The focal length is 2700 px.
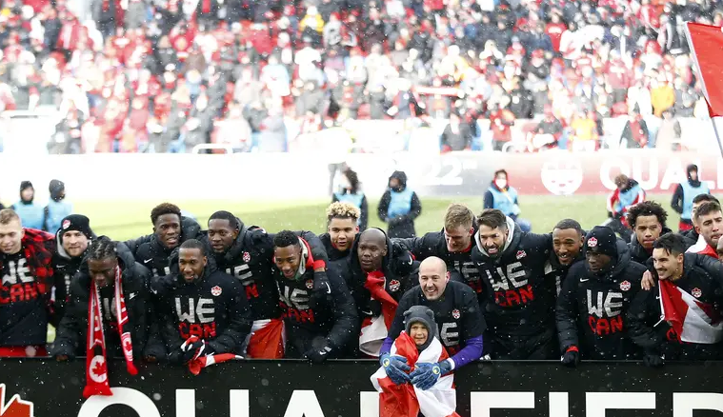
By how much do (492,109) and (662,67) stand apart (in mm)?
2998

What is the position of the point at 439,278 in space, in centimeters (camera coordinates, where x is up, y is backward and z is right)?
(-34, -1297, 38)

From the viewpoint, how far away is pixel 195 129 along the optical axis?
42895mm

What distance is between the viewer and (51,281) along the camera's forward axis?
14.2 m

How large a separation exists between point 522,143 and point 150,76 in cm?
857

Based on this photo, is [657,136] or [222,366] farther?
[657,136]

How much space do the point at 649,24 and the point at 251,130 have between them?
8603mm

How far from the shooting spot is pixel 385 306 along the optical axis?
46.5 feet

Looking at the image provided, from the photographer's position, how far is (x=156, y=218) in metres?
14.9

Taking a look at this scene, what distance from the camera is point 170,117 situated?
144ft

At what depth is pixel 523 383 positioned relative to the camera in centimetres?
1317

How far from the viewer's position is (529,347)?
13.8 meters

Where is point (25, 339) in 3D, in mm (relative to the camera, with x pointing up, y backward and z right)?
(-686, -14124, -1760)

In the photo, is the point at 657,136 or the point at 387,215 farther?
the point at 657,136

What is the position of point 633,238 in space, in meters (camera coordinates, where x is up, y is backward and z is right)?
(-0.17, -14.93, 1.51)

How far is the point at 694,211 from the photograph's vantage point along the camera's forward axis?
14650 mm

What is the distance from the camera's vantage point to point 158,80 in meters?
46.2

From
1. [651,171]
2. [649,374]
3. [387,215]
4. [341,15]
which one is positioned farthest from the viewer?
[341,15]

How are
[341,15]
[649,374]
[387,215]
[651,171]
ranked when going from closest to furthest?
1. [649,374]
2. [387,215]
3. [651,171]
4. [341,15]

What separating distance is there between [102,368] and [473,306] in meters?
1.89

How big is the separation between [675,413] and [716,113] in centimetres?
434

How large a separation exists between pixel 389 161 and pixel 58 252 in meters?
24.6
